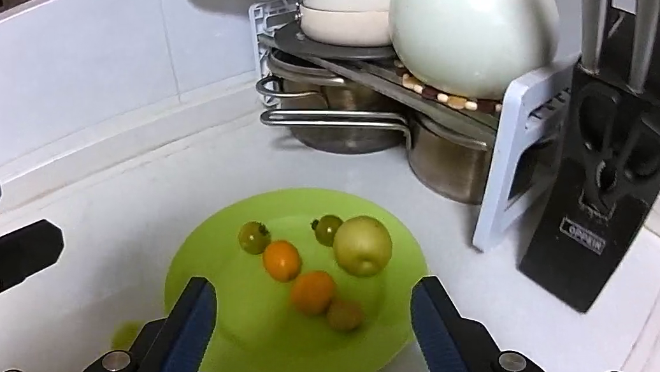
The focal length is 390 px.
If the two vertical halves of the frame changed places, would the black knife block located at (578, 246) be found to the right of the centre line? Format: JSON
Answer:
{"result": "no"}
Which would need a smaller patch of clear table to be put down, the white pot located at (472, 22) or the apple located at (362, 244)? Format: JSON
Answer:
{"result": "the apple"}
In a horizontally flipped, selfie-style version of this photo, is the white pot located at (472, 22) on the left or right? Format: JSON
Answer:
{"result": "left"}
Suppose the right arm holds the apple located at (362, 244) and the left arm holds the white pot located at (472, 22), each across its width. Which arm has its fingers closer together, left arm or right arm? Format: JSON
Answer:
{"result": "right arm"}
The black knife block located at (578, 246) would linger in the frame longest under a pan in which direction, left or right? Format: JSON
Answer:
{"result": "right"}
